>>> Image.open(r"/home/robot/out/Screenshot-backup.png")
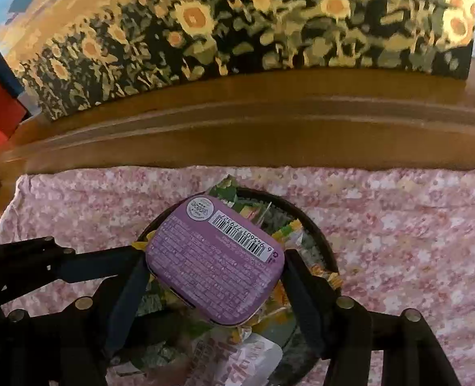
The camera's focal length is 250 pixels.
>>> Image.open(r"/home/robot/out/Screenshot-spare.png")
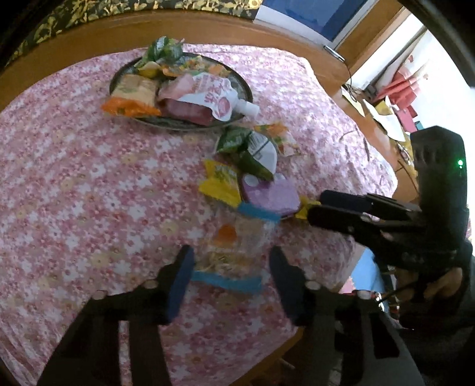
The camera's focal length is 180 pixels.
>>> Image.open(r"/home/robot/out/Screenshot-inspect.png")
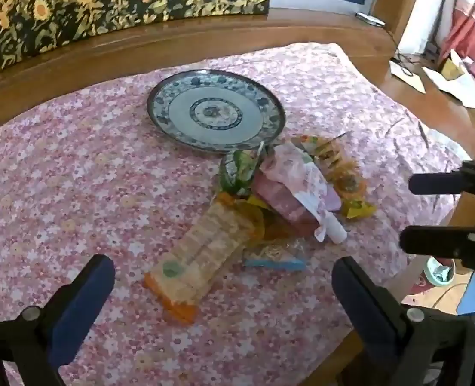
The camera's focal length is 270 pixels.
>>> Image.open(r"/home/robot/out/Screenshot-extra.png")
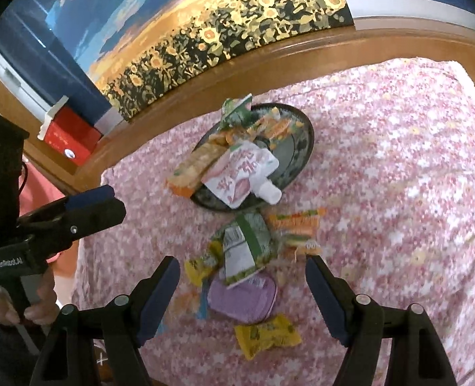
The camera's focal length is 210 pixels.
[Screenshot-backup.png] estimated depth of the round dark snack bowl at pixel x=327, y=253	16.0 centimetres
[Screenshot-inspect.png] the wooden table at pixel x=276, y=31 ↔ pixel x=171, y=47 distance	20.4 centimetres
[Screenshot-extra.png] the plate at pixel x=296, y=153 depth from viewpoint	21.8 centimetres
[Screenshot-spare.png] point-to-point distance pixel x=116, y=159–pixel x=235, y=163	10.5 centimetres
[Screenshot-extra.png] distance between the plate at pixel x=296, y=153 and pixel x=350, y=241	11.4 centimetres
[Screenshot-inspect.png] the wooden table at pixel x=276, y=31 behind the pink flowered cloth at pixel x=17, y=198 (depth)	20.3 centimetres
